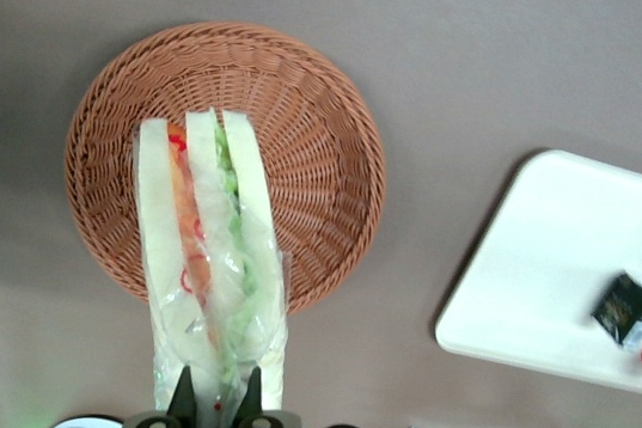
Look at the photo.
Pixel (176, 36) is 52 mm above the table.
